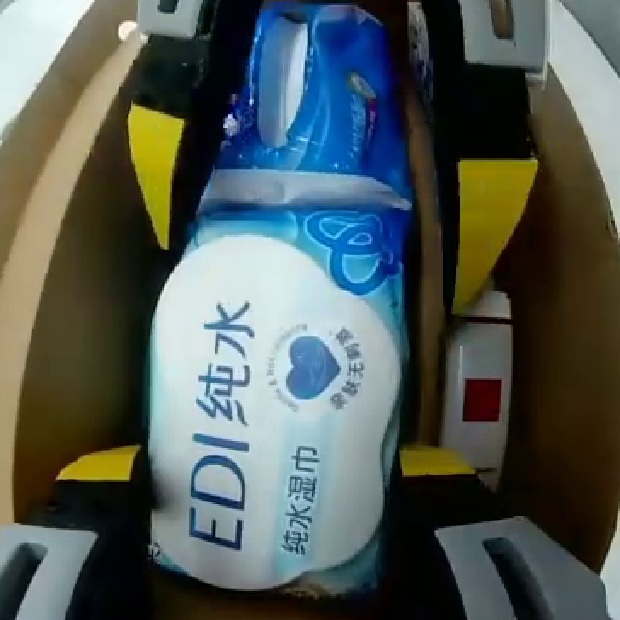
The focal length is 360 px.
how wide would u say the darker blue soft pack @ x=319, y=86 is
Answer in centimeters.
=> Best guess: 7.5 centimeters.
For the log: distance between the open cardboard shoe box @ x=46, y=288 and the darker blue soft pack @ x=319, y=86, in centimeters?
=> I'd say 11.8 centimeters.
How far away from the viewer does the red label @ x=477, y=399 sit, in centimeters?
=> Approximately 10.6 centimeters.
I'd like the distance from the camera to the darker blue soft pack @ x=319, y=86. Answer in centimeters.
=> That's 12.1 centimeters.
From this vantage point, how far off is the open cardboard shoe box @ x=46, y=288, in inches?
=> Looks like 3.5 inches.
